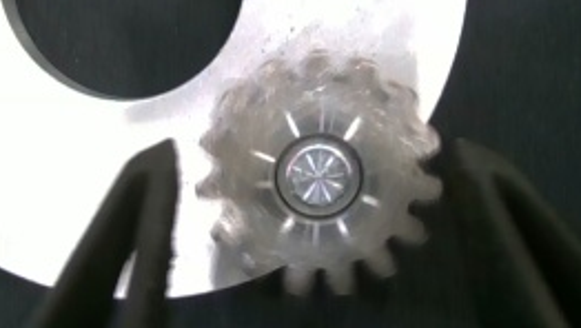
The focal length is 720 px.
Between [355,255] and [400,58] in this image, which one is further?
[400,58]

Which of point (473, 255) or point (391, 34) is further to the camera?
point (391, 34)

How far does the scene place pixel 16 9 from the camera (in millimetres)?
153

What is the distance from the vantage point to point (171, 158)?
11.7 centimetres

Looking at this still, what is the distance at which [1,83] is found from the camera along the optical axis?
14.9 centimetres

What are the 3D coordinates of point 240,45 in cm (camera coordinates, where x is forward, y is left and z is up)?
(14.6, 1.0, 2.4)

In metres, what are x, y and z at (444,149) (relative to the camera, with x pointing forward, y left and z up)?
(0.155, -0.032, 0.003)

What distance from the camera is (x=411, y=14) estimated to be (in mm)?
147

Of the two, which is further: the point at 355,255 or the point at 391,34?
the point at 391,34

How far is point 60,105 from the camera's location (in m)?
0.150

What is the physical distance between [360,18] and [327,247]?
0.053 meters

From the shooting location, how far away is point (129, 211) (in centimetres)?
10.4

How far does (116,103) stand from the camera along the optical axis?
0.150 meters

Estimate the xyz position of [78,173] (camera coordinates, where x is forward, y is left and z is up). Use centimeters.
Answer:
(15.2, 4.6, -0.2)

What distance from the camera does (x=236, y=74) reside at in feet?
0.482

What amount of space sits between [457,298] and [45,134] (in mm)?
97

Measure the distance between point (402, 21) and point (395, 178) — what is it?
0.047m

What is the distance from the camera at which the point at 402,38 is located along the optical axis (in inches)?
5.79

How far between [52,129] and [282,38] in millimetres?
52

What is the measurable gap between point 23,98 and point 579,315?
115 mm

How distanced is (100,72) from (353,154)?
6.8cm
